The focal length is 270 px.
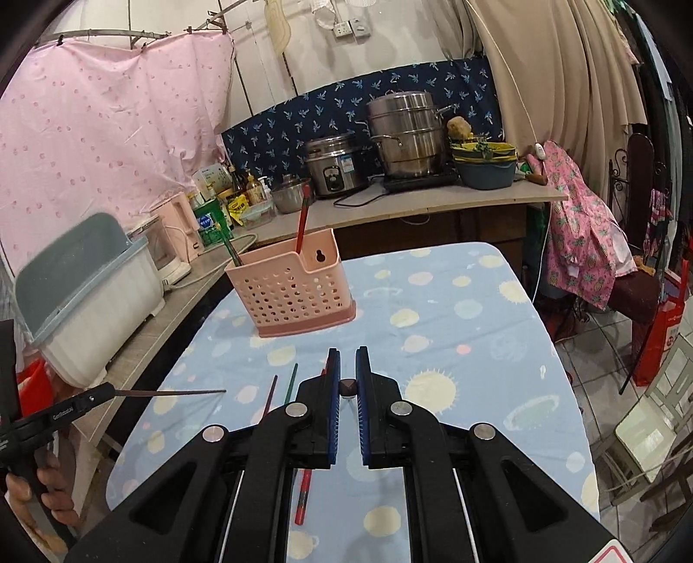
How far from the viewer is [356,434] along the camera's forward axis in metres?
0.273

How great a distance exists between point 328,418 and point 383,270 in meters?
0.494

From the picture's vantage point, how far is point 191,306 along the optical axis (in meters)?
0.562

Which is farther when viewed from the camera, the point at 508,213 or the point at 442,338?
the point at 508,213

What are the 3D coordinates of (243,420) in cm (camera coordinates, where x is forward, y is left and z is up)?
(32.5, 14.7, -18.1)

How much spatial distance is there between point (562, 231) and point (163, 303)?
126.9 centimetres

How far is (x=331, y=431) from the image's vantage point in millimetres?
70

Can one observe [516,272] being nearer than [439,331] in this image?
No

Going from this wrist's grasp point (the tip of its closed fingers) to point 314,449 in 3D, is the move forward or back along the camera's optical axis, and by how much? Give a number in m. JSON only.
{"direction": "back", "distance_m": 0.067}

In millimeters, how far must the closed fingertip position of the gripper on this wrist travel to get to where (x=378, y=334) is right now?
277

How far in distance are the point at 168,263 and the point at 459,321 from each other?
32.46 inches

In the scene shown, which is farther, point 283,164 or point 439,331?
point 283,164

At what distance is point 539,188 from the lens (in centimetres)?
70.1

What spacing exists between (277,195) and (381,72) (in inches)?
30.20

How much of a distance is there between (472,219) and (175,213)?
1.035 m

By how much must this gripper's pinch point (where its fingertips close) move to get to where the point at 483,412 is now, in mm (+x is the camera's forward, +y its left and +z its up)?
(117, -146, -97)

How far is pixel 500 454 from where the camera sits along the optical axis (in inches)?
1.97

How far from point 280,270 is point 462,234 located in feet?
2.356

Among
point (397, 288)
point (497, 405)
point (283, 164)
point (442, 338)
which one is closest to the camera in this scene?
point (497, 405)

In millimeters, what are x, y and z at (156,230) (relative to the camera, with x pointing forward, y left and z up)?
(677, 607, 192)

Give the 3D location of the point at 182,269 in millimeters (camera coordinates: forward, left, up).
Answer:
(720, 517, 69)

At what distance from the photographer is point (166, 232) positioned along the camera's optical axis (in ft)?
2.356

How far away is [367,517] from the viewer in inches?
7.40

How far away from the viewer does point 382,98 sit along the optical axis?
767 mm

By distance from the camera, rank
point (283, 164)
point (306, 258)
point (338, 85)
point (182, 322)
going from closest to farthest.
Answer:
point (306, 258), point (182, 322), point (338, 85), point (283, 164)

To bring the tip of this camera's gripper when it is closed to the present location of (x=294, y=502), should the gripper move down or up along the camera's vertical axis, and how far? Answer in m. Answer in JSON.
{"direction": "down", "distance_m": 0.186}

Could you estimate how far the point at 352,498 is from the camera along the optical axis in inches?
8.24
